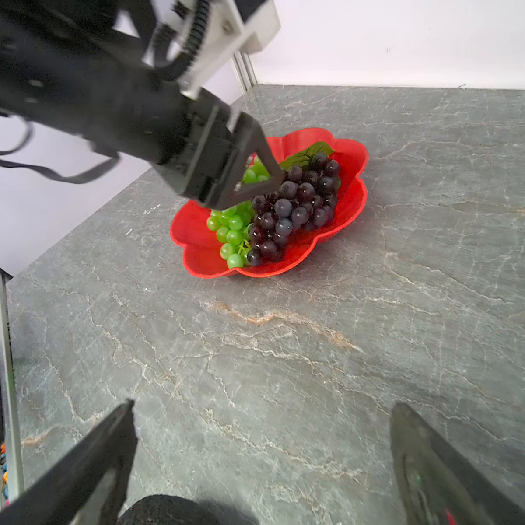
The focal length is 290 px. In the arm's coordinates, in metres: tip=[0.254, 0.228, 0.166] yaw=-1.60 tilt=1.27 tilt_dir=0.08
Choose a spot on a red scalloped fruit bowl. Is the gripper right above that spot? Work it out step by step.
Red scalloped fruit bowl: pixel (191, 234)
Spot straight below the gripper: (339, 495)
Gap right in the image ≈ -0.134 m
Gap up in the image ≈ 0.258 m
Image right, in the arm's axes = (cos(yaw), sin(yaw)) = (cos(-1.60), sin(-1.60)) = (-0.029, -1.000)
Image up, in the arm's axes = (-sin(yaw), cos(yaw)) = (1.000, -0.029)
Move = gap right · image right + gap up · image up = -0.134 · (-0.029, -1.000) + 0.258 · (1.000, -0.029) = (0.262, 0.127) m
New position = tip + move = (0.254, 0.228) + (0.262, 0.127) = (0.516, 0.355) m
Distance to move = √(0.262² + 0.127²) = 0.291 m
Lined up (within 0.02 m)? 0.291 ≥ 0.02, so no
